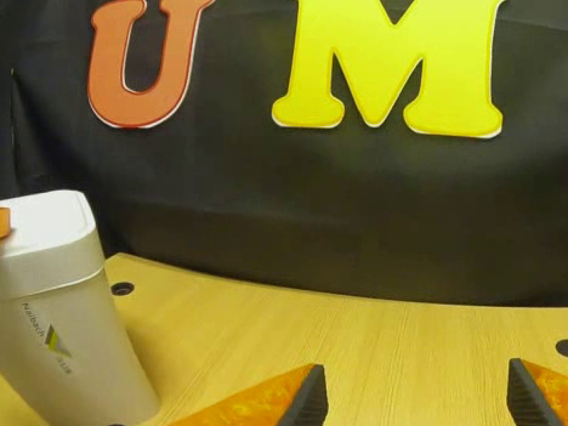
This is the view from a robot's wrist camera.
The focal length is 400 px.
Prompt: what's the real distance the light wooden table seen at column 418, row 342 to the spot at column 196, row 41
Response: 68.1 cm

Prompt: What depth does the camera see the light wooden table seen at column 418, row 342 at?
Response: 53.4 cm

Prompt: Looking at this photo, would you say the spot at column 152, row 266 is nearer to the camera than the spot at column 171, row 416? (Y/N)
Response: N

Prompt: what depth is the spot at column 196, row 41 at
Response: 63.9 cm

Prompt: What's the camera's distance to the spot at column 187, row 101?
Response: 67.1 cm

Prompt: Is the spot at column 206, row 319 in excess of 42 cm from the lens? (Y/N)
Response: Y

